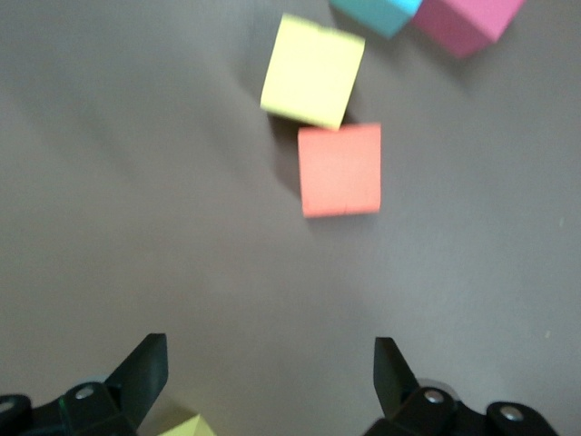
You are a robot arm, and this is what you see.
Is less or more of the pink block @ (465, 26) found on the photo's right half than on its left half?

more

Copying the photo's arrangement of the yellow block @ (315, 61) and the pink block @ (465, 26) onto a shelf, which side would the yellow block @ (315, 61) occupy, left or right?

left

